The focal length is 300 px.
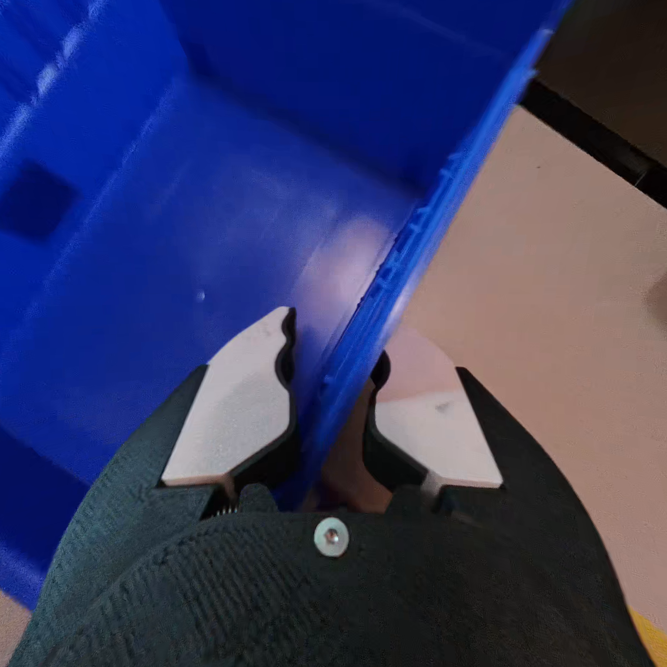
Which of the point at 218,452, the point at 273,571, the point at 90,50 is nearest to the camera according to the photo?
the point at 273,571

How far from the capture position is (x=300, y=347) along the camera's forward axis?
0.589 ft

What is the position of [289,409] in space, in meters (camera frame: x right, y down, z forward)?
(-0.012, 0.020, 0.078)

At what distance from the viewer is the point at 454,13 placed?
0.106 m

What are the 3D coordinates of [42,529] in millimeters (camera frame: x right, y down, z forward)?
(-142, 96, 146)

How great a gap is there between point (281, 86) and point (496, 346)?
198 mm

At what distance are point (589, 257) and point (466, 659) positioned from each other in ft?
0.698

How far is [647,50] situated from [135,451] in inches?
13.25

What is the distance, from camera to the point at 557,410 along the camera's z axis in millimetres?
172

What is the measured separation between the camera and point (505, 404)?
17.4 centimetres

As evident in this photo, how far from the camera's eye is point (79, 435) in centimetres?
17.8

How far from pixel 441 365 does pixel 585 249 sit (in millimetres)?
156

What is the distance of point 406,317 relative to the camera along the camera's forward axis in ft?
0.595

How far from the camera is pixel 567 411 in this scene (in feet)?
0.563

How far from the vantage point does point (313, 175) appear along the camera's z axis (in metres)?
0.187

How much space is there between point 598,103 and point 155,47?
10.72 inches

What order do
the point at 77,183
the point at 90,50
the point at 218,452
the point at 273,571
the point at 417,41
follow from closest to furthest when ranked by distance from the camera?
1. the point at 273,571
2. the point at 218,452
3. the point at 417,41
4. the point at 90,50
5. the point at 77,183

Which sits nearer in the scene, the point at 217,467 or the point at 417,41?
the point at 217,467

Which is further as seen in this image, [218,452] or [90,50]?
[90,50]

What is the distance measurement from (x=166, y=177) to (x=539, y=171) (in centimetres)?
23.5

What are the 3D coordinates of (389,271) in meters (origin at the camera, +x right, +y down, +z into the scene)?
(0.018, -0.021, 0.099)

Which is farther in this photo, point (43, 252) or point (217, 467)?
point (43, 252)

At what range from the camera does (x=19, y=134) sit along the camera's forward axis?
14.5cm
